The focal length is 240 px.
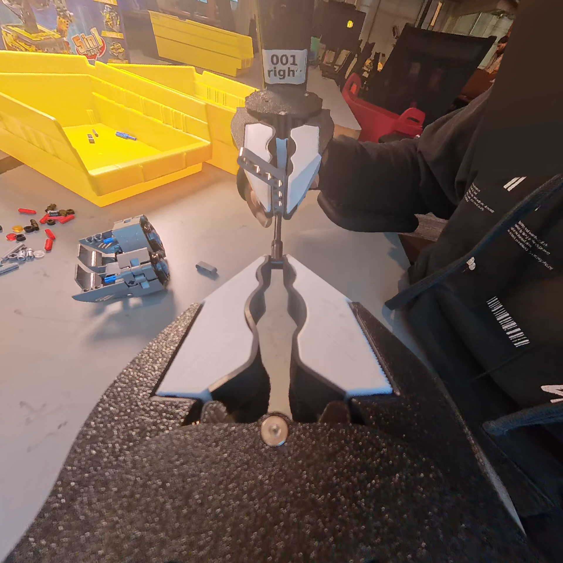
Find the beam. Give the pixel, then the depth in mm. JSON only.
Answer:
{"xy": [263, 172], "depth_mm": 150}

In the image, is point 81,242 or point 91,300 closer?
point 91,300

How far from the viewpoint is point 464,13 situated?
433.1 cm

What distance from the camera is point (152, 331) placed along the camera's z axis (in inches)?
8.21

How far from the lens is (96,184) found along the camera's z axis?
0.271 meters

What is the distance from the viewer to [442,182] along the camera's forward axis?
334mm

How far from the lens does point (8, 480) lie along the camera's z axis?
0.133m

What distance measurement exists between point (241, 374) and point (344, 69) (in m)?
4.150

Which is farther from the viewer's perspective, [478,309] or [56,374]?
[478,309]

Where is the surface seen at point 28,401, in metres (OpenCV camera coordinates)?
(-0.170, 0.080, 0.159)

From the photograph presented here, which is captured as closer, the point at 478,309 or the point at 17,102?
the point at 478,309

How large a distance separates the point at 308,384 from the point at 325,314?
0.093 ft

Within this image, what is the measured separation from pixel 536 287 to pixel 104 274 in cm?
36.3

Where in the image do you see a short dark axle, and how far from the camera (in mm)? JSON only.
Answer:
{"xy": [277, 236], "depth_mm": 154}

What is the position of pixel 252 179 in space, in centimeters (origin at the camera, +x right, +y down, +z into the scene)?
(-2.2, -7.7, 17.6)

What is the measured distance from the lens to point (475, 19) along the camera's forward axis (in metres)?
4.329

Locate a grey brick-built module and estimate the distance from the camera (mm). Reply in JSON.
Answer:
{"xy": [122, 265], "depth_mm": 198}

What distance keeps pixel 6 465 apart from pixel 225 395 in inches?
6.97

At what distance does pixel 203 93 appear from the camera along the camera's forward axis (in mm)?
577

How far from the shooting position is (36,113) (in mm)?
231
